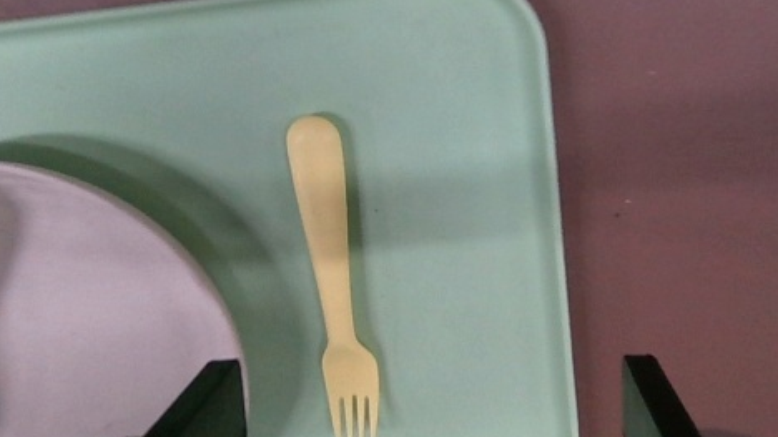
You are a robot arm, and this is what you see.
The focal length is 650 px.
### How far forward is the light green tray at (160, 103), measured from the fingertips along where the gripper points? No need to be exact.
11 centimeters or so.

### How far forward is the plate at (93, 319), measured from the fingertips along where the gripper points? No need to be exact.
12 centimeters or so.

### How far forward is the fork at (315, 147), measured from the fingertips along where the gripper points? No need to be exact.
10 centimeters or so.

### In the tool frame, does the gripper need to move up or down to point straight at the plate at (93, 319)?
Go down.

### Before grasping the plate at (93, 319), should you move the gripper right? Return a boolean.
false

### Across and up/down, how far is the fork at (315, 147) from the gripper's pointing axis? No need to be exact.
Shift 5 centimeters left and 4 centimeters up.

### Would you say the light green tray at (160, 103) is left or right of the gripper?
My answer: left.

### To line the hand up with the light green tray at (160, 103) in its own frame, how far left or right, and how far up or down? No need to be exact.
Move 12 centimeters left and 6 centimeters up.

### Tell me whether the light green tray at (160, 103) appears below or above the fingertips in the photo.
The light green tray at (160, 103) appears above the fingertips in the photo.

